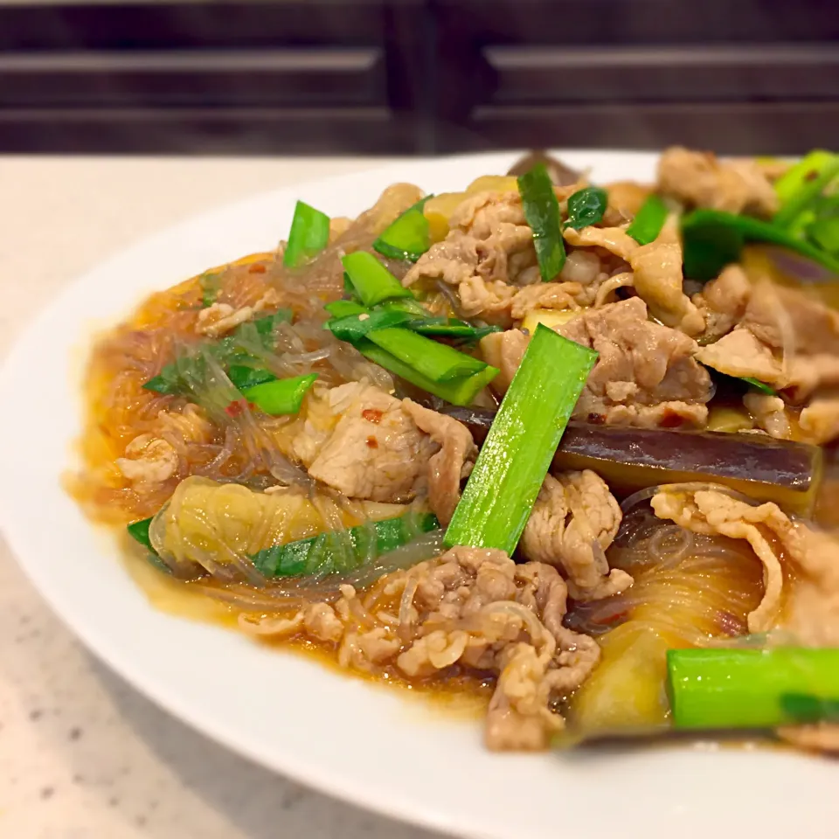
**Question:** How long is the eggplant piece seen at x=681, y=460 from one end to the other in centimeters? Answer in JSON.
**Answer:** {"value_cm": 7.3}

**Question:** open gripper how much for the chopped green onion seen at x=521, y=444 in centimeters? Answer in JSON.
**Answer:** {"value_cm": 1.3}

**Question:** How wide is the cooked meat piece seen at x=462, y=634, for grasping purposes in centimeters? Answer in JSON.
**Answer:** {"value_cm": 3.5}

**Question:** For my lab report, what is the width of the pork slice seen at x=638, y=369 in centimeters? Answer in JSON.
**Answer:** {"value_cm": 3.4}

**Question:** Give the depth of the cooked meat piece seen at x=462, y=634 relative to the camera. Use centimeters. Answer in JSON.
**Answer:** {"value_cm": 21.1}

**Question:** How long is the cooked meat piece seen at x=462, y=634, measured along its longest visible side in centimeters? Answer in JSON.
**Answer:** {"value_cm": 6.5}

